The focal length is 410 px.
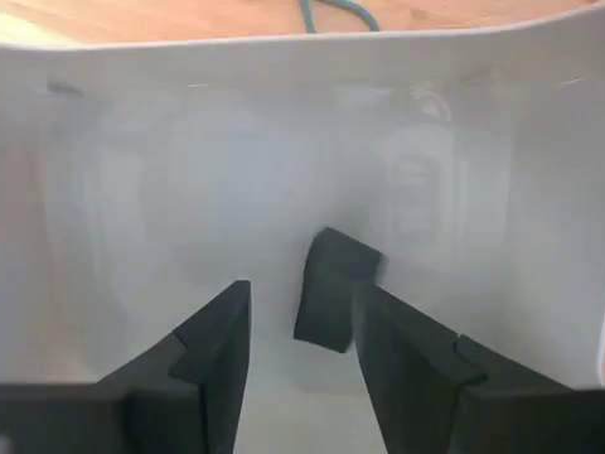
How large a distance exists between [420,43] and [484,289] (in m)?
0.10

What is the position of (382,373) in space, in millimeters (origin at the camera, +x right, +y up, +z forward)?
(17, -31, 89)

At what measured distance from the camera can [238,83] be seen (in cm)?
14.2

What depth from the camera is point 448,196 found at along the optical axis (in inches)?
6.20

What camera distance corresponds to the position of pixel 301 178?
15.6cm

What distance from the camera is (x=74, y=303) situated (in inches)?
6.53

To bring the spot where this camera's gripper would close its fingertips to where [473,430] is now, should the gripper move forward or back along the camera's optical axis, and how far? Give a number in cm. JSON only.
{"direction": "back", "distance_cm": 5.1}

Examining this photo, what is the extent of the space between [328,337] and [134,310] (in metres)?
0.08

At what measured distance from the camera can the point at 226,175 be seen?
6.10 inches

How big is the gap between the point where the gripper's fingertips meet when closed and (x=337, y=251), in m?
0.04

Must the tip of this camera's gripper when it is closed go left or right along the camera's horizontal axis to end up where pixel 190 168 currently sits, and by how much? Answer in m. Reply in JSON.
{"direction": "left", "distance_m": 0.044}

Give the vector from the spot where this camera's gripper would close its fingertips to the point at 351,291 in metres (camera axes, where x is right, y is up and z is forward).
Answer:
(0.016, -0.005, 0.037)

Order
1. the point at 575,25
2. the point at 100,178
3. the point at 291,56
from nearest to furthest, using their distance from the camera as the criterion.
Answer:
the point at 575,25, the point at 291,56, the point at 100,178

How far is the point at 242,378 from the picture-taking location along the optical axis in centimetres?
8.5

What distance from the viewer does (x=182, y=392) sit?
4.4 cm

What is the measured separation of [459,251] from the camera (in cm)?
16.2

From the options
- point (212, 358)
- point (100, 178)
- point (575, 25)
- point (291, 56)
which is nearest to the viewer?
point (212, 358)

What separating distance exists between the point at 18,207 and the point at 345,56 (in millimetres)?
122

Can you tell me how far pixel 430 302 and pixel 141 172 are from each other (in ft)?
0.41

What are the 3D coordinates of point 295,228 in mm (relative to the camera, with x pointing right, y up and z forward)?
(-3, -1, 161)

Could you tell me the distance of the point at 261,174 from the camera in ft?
0.51

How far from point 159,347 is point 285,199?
99mm

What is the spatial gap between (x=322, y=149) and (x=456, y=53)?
55 mm

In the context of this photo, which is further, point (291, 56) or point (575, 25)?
point (291, 56)

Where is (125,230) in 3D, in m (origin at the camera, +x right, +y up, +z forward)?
(-0.072, -0.001, 0.160)

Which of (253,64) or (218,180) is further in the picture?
(218,180)
